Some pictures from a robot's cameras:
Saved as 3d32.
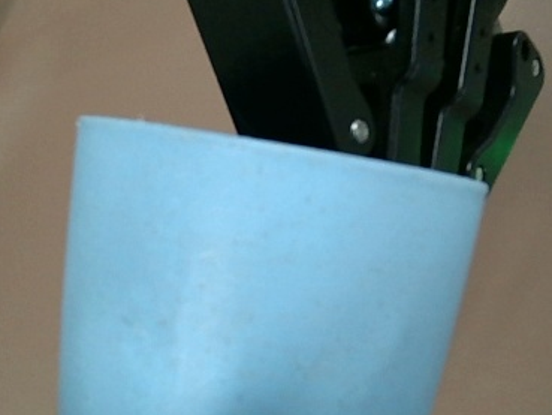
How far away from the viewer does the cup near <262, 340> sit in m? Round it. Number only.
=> 0.08
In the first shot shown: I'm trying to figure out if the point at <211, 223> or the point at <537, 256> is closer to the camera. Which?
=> point at <211, 223>
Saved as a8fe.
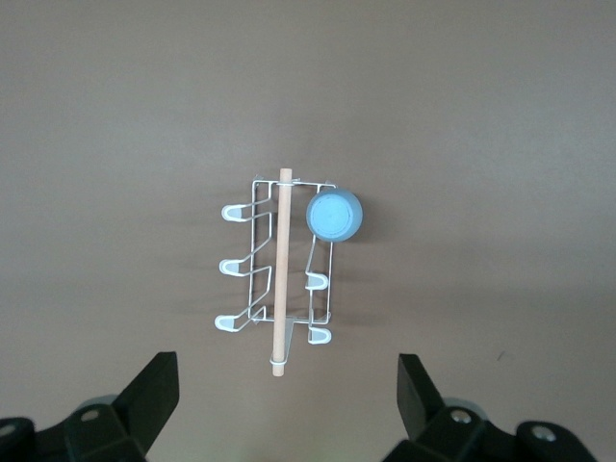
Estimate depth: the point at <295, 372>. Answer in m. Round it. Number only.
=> 0.64
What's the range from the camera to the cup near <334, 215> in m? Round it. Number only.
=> 0.44
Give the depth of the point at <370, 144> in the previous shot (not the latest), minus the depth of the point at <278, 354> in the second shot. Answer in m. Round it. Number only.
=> -0.32
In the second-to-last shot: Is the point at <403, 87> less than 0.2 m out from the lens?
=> yes
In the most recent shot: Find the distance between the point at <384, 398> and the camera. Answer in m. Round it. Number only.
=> 0.64
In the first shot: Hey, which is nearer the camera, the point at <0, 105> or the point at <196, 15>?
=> point at <196, 15>
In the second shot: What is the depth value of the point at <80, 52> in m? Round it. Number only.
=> 0.58
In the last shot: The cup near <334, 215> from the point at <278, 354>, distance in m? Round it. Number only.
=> 0.18
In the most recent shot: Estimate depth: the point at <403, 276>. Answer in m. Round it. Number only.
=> 0.61
